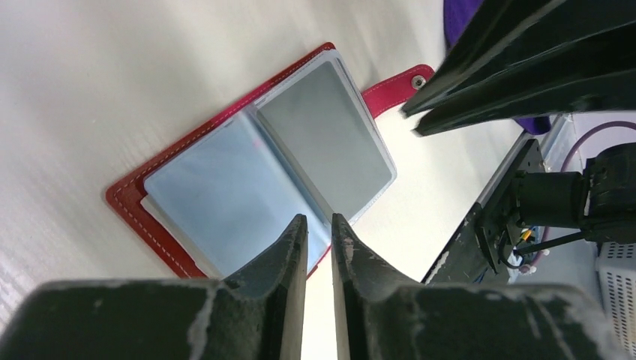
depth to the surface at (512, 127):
40.8 cm.
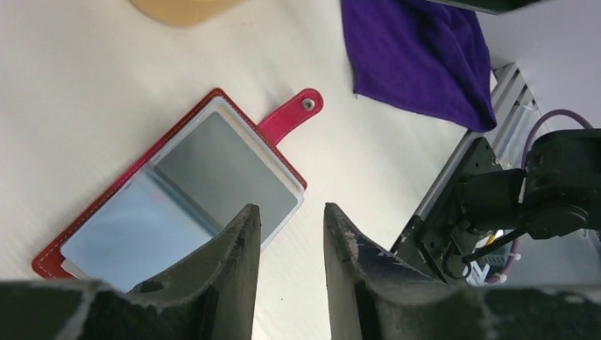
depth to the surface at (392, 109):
39.4 cm.
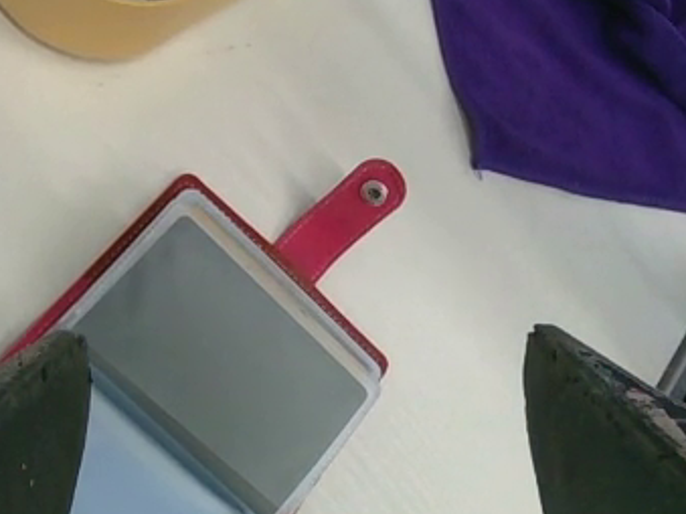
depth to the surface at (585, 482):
11.6 cm.
